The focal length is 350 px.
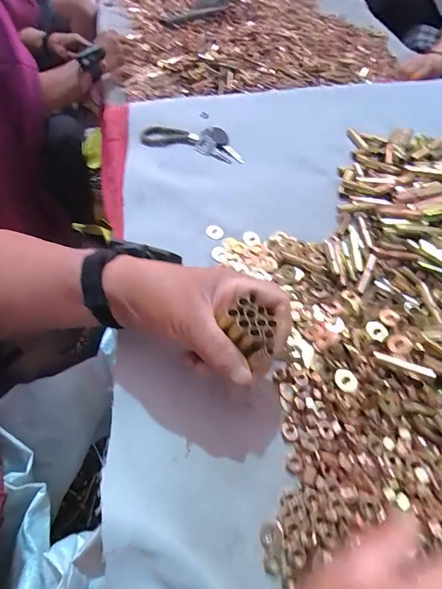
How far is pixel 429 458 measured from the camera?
26.2 cm

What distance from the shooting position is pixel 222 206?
0.42 metres

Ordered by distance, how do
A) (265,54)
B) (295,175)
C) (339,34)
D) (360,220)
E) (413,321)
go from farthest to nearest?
(339,34) > (265,54) > (295,175) > (360,220) > (413,321)

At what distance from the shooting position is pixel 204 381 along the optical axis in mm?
308

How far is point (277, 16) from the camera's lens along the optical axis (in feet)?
3.44

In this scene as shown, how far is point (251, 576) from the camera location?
236 millimetres

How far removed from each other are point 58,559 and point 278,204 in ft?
1.38

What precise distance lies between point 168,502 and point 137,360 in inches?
4.60

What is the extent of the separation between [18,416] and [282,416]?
29.8 centimetres

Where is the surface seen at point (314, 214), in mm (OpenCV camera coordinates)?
(112, -96, 421)

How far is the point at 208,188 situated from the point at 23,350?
0.28m

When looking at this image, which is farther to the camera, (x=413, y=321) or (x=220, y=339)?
(x=413, y=321)

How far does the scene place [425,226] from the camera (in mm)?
368

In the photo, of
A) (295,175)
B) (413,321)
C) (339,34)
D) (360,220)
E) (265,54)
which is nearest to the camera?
(413,321)

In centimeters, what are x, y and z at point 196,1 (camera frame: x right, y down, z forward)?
(-7.6, -92.2, 110.6)

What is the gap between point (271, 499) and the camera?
0.867ft

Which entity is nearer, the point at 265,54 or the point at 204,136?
the point at 204,136

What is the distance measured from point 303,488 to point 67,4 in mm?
1618

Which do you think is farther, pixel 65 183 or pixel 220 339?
pixel 65 183

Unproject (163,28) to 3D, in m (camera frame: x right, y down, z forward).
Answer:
(-0.170, -0.782, 1.037)

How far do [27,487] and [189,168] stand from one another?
40.0 cm

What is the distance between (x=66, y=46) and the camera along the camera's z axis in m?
1.00

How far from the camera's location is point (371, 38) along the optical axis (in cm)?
107.6
